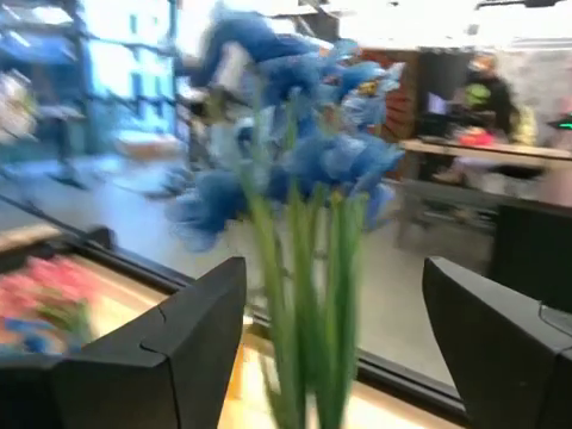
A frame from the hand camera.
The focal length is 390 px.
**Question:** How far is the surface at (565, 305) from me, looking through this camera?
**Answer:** roughly 7.0 feet

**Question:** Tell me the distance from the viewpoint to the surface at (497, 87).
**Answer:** roughly 9.6 feet

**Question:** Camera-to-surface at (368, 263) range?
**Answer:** roughly 8.8 feet

